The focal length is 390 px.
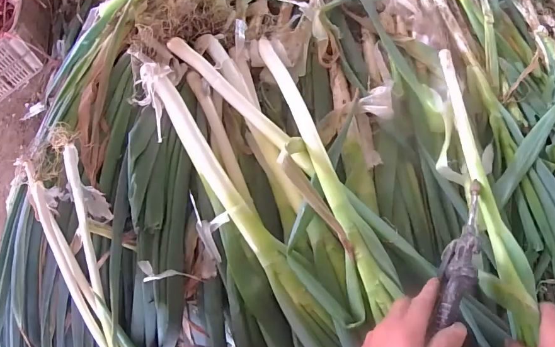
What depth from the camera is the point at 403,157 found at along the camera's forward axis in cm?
56.0

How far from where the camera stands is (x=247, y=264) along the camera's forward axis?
0.497m

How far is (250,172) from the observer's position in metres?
0.588

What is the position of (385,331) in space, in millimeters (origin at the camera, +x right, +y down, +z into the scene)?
(92, 140, 313)

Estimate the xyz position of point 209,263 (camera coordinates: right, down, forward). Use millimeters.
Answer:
(-100, 120, 535)

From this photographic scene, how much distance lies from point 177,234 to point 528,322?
1.525 feet

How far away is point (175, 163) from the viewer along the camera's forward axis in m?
0.556

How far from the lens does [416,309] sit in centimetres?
32.1

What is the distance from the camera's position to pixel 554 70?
578 mm

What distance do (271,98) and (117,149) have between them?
262 mm

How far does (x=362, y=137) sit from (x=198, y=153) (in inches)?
9.65

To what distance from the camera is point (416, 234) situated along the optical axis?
0.514 metres

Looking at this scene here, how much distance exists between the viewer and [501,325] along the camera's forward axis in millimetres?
436

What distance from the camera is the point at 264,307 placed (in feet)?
1.557

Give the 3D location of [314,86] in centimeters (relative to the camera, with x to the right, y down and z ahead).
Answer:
(5.5, -14.6, 64.5)

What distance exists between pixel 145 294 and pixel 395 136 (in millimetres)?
425

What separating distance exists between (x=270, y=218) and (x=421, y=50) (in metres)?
0.390
